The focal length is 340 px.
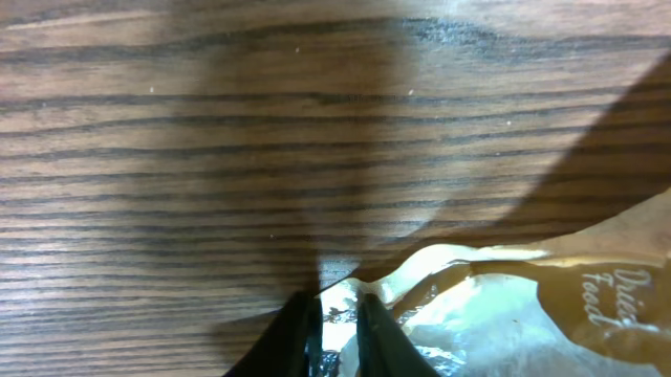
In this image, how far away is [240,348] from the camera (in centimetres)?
10.3

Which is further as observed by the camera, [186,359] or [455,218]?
[186,359]

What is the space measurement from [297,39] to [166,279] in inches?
2.84

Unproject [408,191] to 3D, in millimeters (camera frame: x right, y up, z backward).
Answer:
(17, 0, -83)

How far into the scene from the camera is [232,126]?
0.08m

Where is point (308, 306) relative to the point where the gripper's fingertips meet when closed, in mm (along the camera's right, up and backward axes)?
(-6, 4, 8)

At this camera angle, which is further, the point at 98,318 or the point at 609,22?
the point at 98,318

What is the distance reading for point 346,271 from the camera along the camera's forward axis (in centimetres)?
9.2

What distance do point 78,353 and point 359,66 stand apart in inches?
4.72

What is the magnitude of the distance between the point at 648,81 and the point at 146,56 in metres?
0.11

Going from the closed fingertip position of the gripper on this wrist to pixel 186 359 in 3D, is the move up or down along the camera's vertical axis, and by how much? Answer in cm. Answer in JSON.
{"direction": "down", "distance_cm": 2.0}

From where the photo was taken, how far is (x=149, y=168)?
8.1 centimetres

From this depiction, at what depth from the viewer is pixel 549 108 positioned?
0.244ft

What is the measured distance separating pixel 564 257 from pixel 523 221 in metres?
0.02

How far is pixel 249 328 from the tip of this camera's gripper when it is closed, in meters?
0.03

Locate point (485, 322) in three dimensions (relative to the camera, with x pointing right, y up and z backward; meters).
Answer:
(0.042, -0.037, -0.095)

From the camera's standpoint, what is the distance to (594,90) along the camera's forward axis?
73 millimetres

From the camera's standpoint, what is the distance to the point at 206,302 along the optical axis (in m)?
0.10

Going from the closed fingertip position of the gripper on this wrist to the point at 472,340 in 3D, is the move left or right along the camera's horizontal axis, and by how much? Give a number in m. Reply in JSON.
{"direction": "right", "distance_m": 0.040}

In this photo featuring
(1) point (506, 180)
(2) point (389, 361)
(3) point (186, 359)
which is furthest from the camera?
(3) point (186, 359)

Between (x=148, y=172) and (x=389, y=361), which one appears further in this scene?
(x=148, y=172)

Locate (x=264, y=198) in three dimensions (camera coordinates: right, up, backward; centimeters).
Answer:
(-1.8, -0.2, -8.4)

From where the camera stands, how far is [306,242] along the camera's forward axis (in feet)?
0.29

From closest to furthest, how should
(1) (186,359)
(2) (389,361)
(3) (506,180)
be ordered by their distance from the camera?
(2) (389,361)
(3) (506,180)
(1) (186,359)

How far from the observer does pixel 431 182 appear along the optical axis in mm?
82

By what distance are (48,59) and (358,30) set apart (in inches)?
2.59

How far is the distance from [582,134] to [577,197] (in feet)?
0.05
